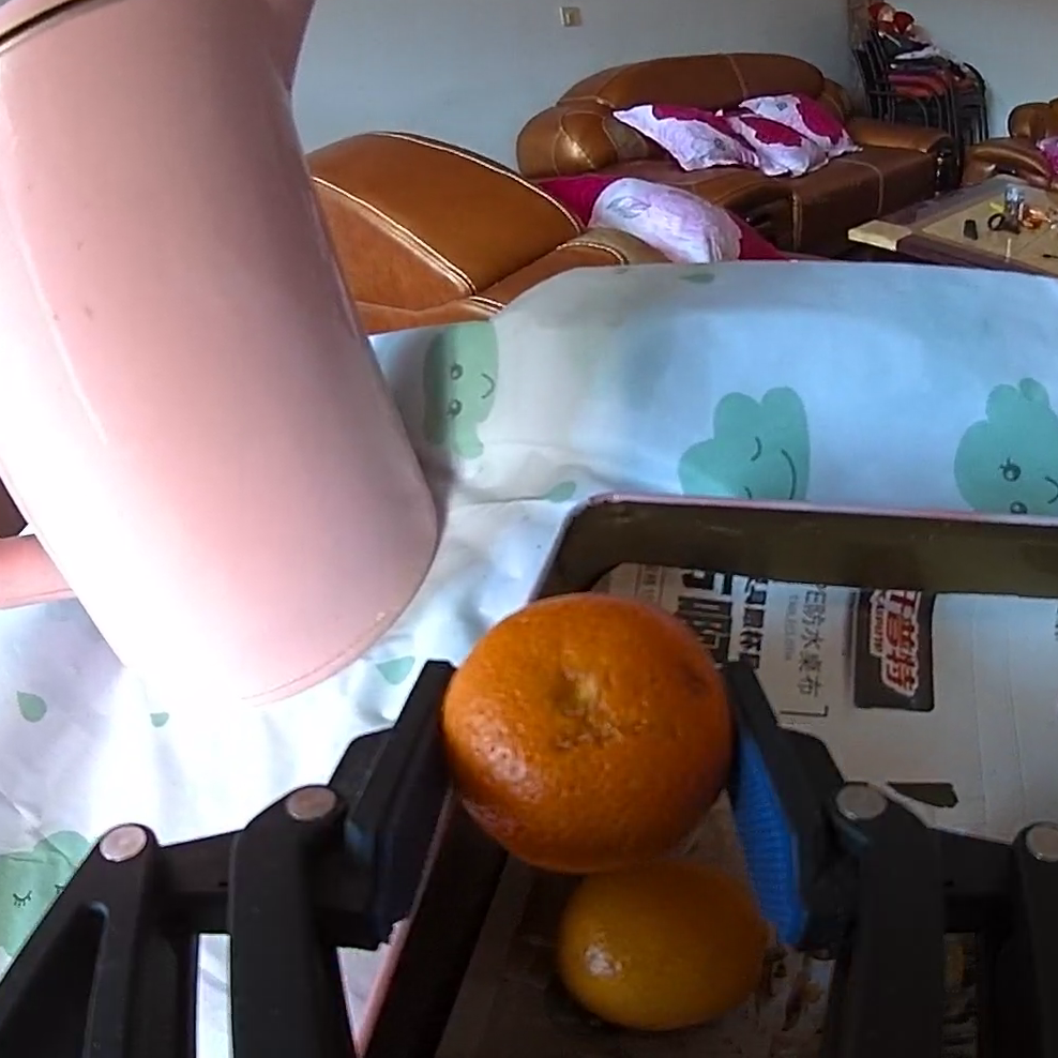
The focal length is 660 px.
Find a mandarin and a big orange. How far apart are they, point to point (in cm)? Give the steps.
Mandarin: pixel (661, 948), depth ≈ 9.1 cm
Big orange: pixel (584, 720), depth ≈ 8.8 cm
Difference in the image plane ≈ 4.5 cm
Depth difference = 9.1 − 8.8 = 0.3 cm
Total distance = √(difference in the image plane² + depth difference²) = √(4.5² + 0.3²) = 4.5 cm
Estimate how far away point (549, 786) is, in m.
0.09
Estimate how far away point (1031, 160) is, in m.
2.32
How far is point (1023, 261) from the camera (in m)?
1.21
